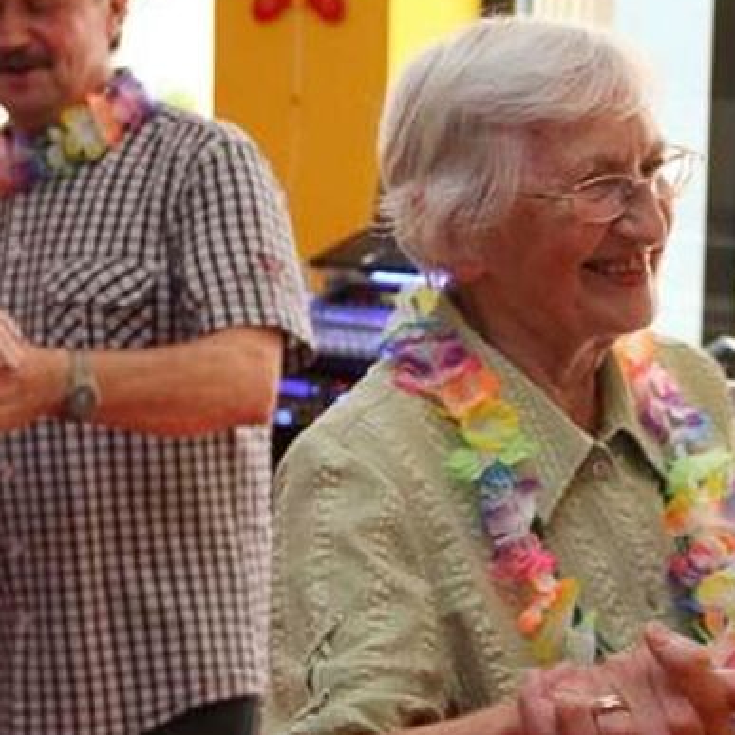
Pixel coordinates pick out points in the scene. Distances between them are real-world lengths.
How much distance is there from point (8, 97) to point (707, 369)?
1373mm

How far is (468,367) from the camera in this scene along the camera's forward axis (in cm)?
198

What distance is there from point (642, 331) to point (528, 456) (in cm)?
24

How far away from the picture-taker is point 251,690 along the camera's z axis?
3147mm

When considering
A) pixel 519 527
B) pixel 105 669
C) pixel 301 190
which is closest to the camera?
pixel 519 527

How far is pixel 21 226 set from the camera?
3.14m

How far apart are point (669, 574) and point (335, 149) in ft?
12.0

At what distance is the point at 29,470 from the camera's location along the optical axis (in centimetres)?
308

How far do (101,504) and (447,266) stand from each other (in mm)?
1160

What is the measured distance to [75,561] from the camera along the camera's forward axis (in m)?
3.09

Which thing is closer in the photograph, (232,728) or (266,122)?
(232,728)

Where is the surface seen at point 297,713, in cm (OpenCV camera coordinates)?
(-5, 26, 179)

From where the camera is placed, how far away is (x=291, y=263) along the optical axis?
10.3ft

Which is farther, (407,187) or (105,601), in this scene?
(105,601)

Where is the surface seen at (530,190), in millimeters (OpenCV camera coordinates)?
(134, -145, 1966)

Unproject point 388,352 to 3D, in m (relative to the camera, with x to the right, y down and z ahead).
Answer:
(0.02, -0.01, 2.02)

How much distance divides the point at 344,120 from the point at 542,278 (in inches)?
140

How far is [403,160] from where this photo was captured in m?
2.03

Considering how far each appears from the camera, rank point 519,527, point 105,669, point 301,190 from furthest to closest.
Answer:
1. point 301,190
2. point 105,669
3. point 519,527

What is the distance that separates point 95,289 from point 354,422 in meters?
1.19

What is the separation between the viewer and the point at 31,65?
3.25m

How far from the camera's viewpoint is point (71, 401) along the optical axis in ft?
9.44

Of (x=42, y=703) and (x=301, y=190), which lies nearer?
(x=42, y=703)
